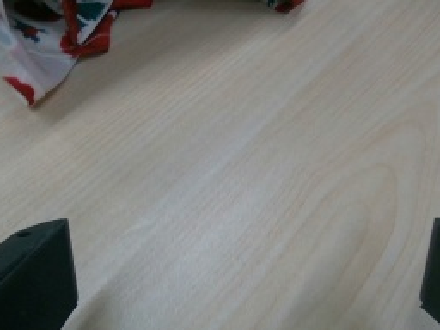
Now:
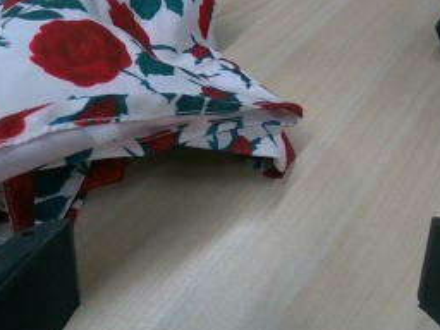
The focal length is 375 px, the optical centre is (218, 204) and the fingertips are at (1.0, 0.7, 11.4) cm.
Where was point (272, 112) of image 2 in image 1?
out of view
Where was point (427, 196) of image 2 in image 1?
[418, 33]
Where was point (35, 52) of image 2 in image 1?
out of view
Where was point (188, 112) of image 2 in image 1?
out of view
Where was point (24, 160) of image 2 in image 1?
out of view
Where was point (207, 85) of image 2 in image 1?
out of view
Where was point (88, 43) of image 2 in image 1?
out of view
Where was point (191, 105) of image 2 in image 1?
out of view
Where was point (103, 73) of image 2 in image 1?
out of view
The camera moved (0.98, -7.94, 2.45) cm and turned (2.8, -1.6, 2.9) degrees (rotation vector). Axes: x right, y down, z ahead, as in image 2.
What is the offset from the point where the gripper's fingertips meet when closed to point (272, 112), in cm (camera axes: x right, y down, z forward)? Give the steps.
In image 1: out of view, so can't triangulate
Estimated depth ≈ 15.7 cm
Right of the camera = (x - centre x) * depth / focal length = (272 - 218) * 15.7 / 375 = 2.3 cm
Down from the camera = (y - centre y) * depth / focal length = (112 - 204) * 15.7 / 375 = -3.9 cm
From the fingertips = (right, down, depth) - fingertips = (2.3, -3.9, 15.7) - (1.0, 0.7, 11.4) = (1.3, -4.6, 4.3) cm
If I closed now, would that point be between the fingertips? no
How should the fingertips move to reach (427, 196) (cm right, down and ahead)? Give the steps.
In image 1: (418, 33)
Lens distortion: small
Corrected for the turn = (418, 33) rotated by (-2.8, 1.6, -2.9) degrees = (419, 42)
Parallax in y = 42 - 196 = -154 px
Pixels from centre = 42 - 204 = -162 px
Depth = (focal length * move down - pixels from centre * move ahead) / parallax = (375 * (-7.94) - (-162) * 2.45) / (-154) = (-2977.5 - (-396.9)) / (-154) = -2580.6 / (-154) = 16.8 cm
Right of the camera = (x - centre x) * depth / focal length = (427 - 218) * 16.8 / 375 = 9.4 cm
Down from the camera = (y - centre y) * depth / focal length = (196 - 204) * 16.8 / 375 = -0.4 cm
From the fingertips = (right, down, depth) - fingertips = (9.4, -0.4, 16.8) - (1.0, 0.7, 11.4) = (8.4, -1.1, 5.4) cm
If I closed now, would that point be between the fingertips? no
